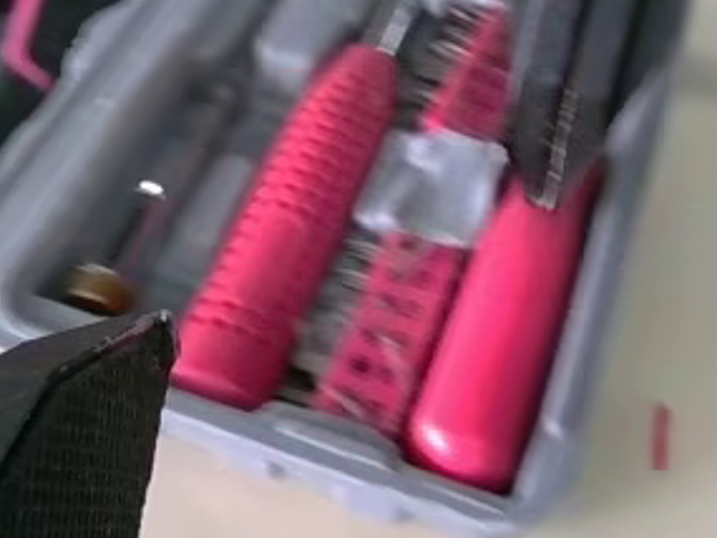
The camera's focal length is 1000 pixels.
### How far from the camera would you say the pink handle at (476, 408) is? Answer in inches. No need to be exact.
About 7 inches from the camera.

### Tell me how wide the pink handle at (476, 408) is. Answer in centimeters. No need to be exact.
2 centimeters, roughly.

